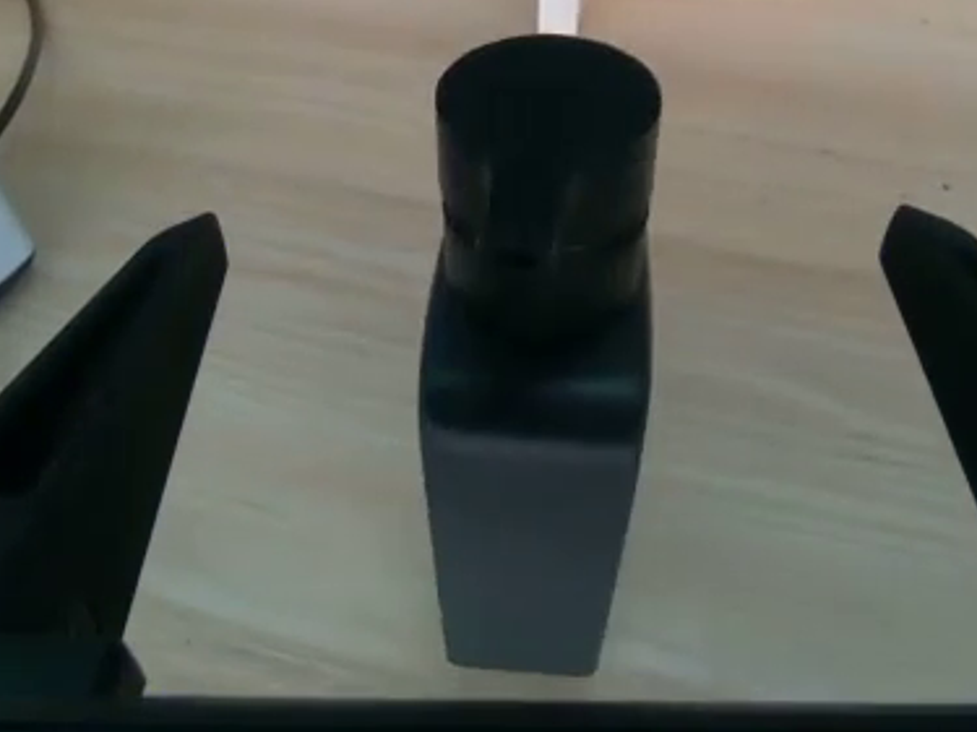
**the bottle how wide
Answer in inches.**
Roughly 1.3 inches.

**Range to the bottle? Answer in inches.**
The bottle sits about 4.8 inches away.

